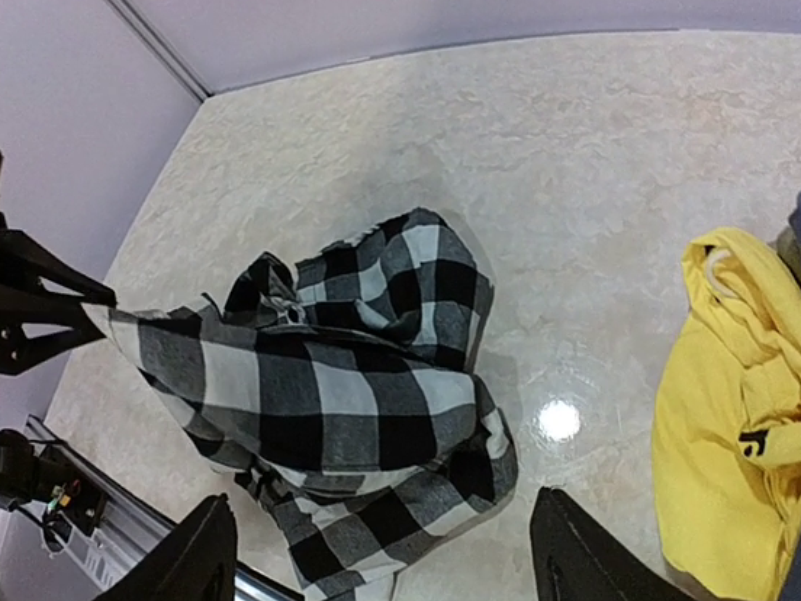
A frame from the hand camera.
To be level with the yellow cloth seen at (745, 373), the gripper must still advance 4.0 in.
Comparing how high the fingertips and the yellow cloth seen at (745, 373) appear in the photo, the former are lower.
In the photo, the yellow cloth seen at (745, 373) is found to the right of the gripper.
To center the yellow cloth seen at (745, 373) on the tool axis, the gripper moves 7.7 in to the right and 2.1 in down.
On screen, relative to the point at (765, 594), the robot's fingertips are higher.
